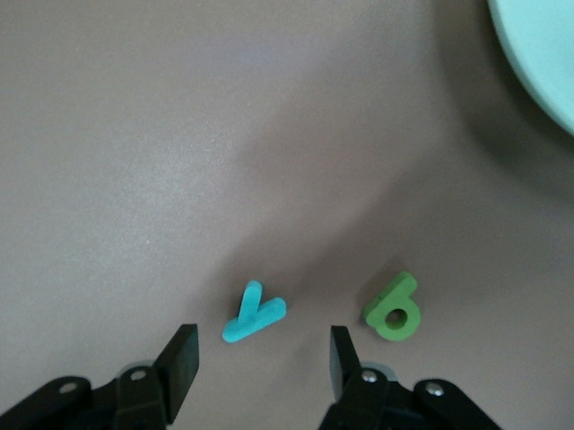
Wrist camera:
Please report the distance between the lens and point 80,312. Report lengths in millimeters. 183 millimeters.
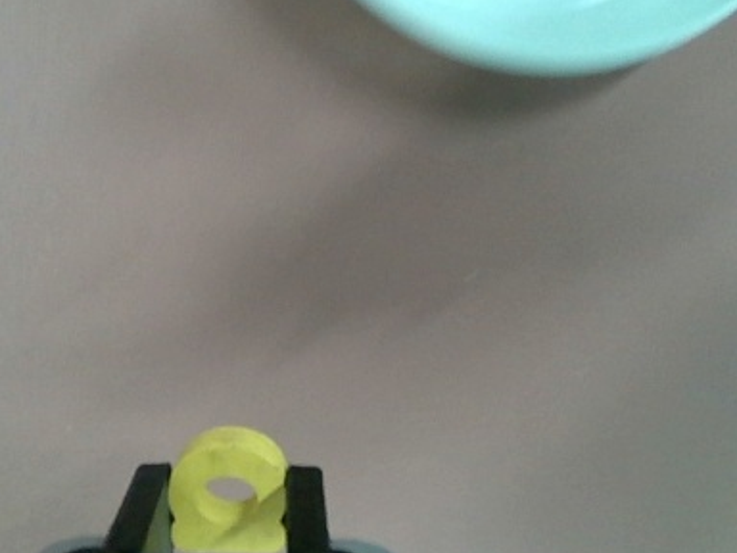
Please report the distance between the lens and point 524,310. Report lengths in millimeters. 265 millimeters.
